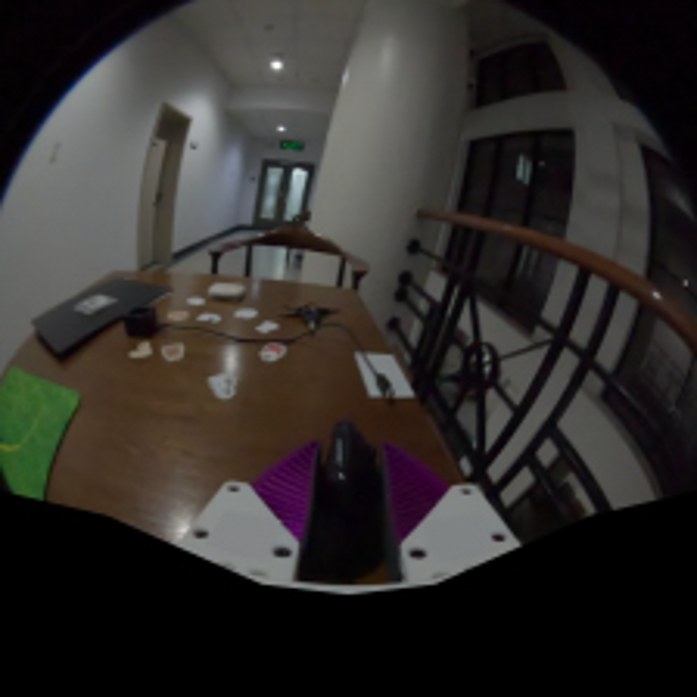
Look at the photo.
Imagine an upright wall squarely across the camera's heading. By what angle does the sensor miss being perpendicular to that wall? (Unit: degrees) 62°
